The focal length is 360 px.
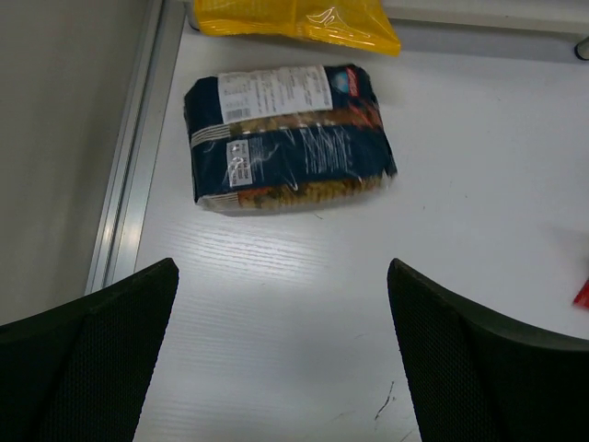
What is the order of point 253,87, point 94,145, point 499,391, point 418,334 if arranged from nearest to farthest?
point 499,391 < point 418,334 < point 253,87 < point 94,145

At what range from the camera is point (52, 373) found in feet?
0.256

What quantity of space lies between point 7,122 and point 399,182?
38.8cm

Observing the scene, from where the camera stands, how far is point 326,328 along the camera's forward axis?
14.15 inches

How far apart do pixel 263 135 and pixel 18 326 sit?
0.857 ft

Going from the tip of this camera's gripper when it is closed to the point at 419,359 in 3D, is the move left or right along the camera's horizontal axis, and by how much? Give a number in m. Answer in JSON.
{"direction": "right", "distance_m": 0.044}

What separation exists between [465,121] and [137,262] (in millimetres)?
385

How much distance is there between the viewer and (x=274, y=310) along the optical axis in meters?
0.358

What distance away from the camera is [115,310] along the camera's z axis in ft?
0.340

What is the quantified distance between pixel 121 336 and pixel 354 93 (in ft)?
0.971

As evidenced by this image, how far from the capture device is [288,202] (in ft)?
1.124

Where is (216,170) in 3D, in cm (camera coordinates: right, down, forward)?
(-6.8, -4.7, 31.8)

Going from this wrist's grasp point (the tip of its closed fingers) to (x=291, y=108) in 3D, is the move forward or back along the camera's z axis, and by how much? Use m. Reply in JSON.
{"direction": "forward", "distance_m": 0.174}

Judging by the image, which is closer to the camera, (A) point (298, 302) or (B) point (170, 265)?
(B) point (170, 265)

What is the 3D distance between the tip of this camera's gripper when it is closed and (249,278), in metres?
0.219

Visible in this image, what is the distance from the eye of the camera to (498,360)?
2.52 inches

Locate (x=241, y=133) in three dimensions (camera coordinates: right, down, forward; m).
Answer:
(-0.047, -0.080, 0.319)

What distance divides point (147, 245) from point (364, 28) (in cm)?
28.5

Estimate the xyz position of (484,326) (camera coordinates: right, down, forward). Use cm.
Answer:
(4.1, 2.2, 7.8)

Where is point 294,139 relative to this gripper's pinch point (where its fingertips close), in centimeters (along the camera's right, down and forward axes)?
(0.6, -9.2, 17.3)

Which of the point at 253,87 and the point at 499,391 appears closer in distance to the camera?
the point at 499,391

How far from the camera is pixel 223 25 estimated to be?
30.7 centimetres

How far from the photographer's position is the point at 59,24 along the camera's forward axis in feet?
1.189

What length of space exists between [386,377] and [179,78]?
37.7 cm

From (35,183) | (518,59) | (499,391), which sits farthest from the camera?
(518,59)

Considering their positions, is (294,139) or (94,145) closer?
(294,139)

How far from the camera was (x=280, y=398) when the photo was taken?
1.133 feet
